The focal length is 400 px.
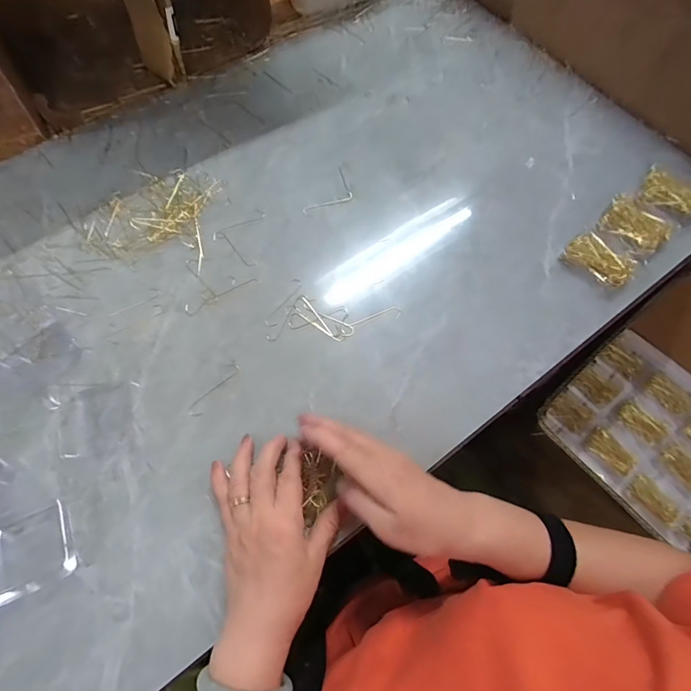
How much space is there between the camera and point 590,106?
0.57 meters

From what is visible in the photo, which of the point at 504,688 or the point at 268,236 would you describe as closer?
the point at 504,688

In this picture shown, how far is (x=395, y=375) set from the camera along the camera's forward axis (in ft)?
1.35

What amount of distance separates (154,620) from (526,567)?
29.9 cm

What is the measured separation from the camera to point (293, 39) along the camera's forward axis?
611 millimetres

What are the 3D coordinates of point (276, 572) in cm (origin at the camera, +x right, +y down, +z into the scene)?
(-5.1, 16.9, 29.8)

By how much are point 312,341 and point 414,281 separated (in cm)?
13.3

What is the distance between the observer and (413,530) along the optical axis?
29.1 cm

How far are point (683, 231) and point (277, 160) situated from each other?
0.51m

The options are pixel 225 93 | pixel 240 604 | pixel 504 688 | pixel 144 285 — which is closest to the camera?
pixel 504 688

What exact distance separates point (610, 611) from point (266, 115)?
63.2 cm

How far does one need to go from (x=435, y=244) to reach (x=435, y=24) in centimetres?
43.1

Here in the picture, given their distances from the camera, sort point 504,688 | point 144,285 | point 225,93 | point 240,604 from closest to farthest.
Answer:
point 504,688 → point 240,604 → point 144,285 → point 225,93

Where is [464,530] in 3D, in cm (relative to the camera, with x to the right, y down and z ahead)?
(8.8, 13.6, 29.5)

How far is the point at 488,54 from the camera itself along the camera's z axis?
2.057 ft

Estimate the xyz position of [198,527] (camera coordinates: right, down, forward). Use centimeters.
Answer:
(-12.9, 16.0, 35.4)

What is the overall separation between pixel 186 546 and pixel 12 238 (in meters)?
0.41

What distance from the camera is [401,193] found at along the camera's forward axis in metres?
0.50

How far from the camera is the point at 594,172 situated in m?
0.52

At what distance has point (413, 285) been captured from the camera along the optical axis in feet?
1.47

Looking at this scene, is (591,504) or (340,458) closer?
(340,458)

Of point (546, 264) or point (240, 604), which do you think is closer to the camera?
point (240, 604)

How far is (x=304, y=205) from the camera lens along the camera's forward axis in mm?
487
